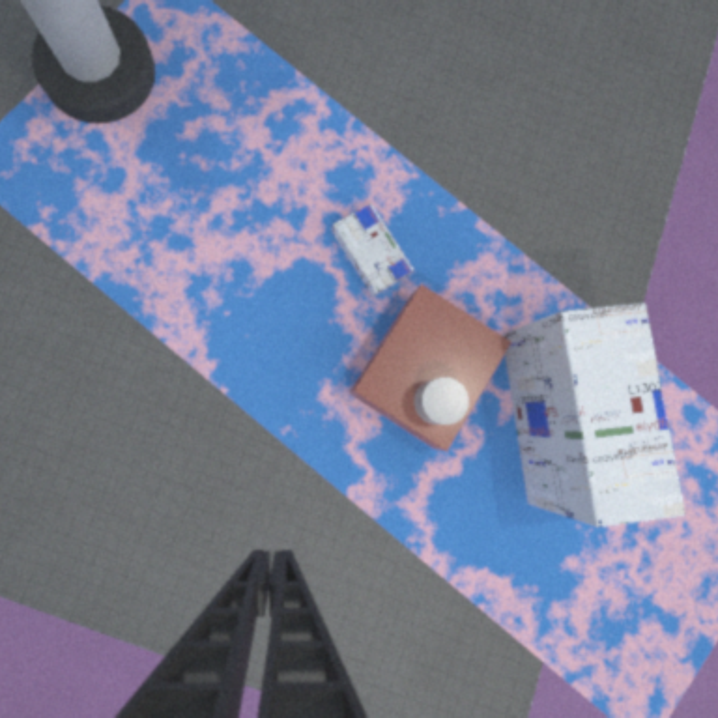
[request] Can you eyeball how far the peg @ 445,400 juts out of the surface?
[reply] roughly 22 millimetres
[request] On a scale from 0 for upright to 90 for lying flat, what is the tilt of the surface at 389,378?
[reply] roughly 90 deg
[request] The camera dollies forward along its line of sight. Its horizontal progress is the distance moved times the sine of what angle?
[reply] roughly 11 deg
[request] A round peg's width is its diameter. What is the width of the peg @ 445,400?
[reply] roughly 31 millimetres
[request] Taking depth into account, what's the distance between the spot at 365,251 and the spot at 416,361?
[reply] roughly 95 millimetres
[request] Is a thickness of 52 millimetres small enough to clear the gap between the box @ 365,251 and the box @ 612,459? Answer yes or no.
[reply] yes
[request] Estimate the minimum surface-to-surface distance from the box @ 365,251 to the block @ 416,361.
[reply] roughly 14 millimetres
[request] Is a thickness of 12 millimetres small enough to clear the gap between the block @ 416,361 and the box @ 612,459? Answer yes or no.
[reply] no
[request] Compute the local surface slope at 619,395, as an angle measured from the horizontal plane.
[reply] roughly 0 deg
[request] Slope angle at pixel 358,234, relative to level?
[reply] roughly 0 deg
